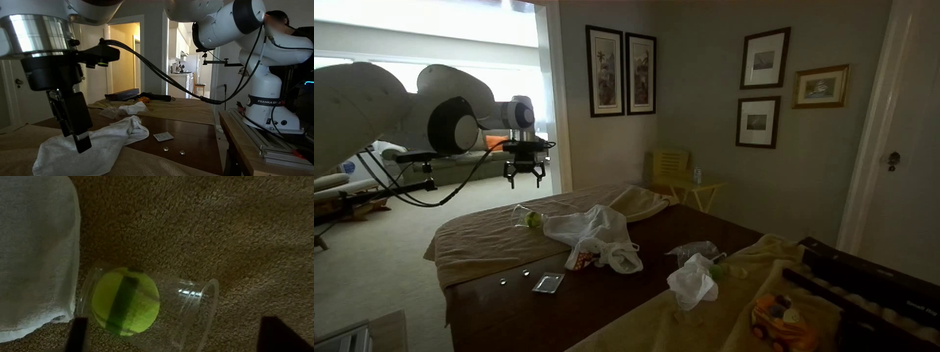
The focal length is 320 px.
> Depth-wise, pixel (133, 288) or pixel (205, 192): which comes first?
Going with pixel (133, 288).
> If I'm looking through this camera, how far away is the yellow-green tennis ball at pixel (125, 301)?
The depth is 27.0 cm.
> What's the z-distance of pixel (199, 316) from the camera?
Approximately 34.5 cm.
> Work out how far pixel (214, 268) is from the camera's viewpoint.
The depth is 34.2 cm.
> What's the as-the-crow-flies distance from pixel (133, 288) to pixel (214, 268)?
My estimate is 10.8 cm.
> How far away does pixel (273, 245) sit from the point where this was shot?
Its depth is about 35.0 cm.
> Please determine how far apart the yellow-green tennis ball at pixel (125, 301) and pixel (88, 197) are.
It comes to 11.2 cm.
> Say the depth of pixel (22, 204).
About 29.3 cm.
